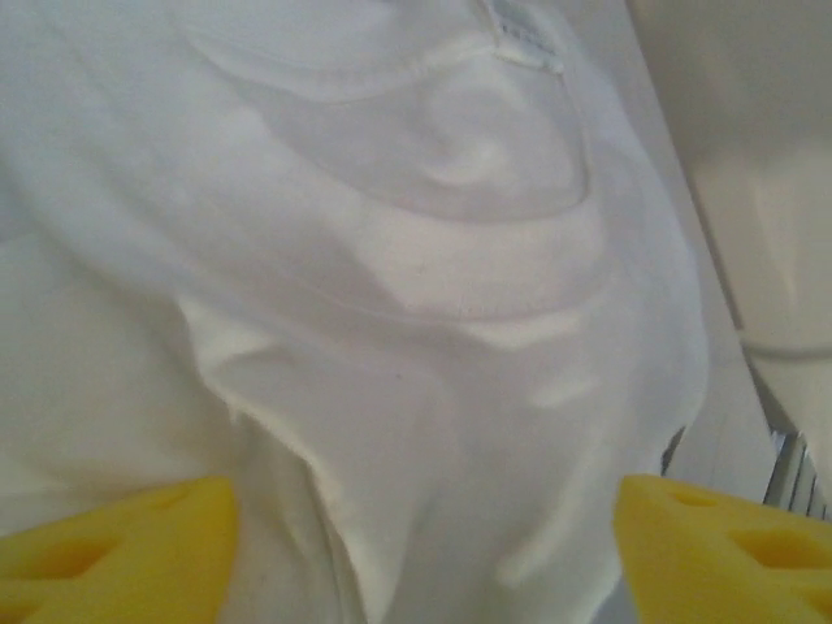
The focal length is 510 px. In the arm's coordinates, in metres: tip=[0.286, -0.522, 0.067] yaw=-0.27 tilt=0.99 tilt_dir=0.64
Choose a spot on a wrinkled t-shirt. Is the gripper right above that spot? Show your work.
Wrinkled t-shirt: pixel (416, 299)
Going straight down, the gripper lands at: (301, 490)
Offset right in the image ~ 0.035 m
Offset up in the image ~ 0.055 m
Image right, in the arm's axes = (cos(yaw), sin(yaw)) = (cos(-0.27), sin(-0.27)) = (0.964, -0.267)
Image up, in the arm's axes = (-sin(yaw), cos(yaw)) = (0.267, 0.964)
Move = offset right * image right + offset up * image up = 0.035 * (0.964, -0.267) + 0.055 * (0.267, 0.964) = (0.048, 0.044) m
Goal = tip + move = (0.286, -0.522) + (0.048, 0.044) = (0.334, -0.478) m
Distance to move = sqrt(0.048**2 + 0.044**2) = 0.065 m
Lined up (within 0.02 m)? 0.065 >= 0.02, so no
